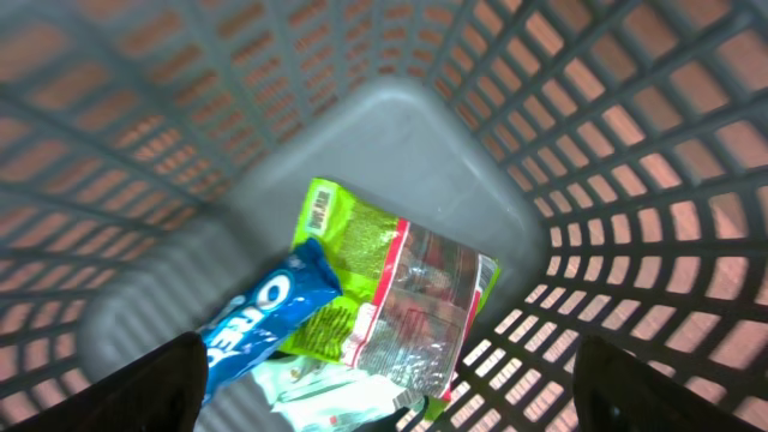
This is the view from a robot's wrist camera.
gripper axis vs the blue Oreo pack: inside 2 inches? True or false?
false

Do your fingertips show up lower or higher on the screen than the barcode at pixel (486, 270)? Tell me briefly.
The fingertips are lower in the camera image.

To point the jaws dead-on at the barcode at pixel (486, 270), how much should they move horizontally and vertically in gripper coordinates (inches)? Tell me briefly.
Shift 3.3 inches to the right and 4.3 inches down.

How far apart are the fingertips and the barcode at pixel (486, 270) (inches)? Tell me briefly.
It's 9.6 inches.

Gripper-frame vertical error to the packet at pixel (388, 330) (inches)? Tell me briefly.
Shift 5.1 inches down.

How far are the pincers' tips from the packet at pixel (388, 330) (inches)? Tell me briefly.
I'd put it at 7.9 inches.

